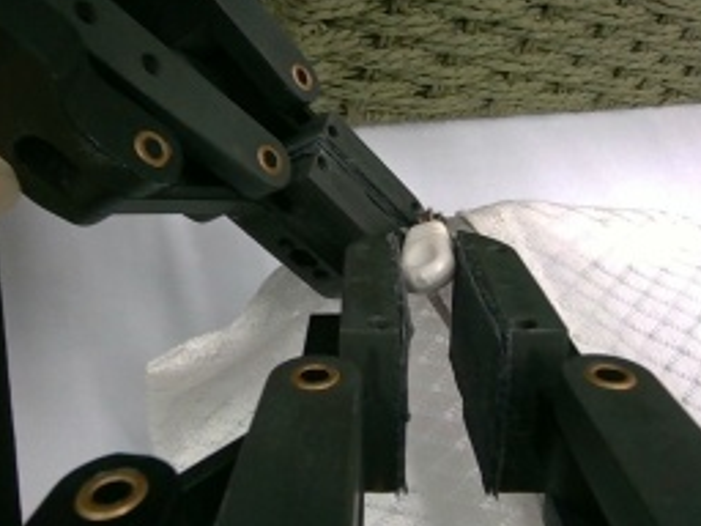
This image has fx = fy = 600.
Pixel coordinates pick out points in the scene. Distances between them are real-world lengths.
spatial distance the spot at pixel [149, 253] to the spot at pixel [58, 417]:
4.9 cm
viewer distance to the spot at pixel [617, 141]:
24.6 cm
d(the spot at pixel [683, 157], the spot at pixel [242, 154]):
22.6 cm
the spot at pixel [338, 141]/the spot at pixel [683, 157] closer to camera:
The spot at pixel [338, 141]
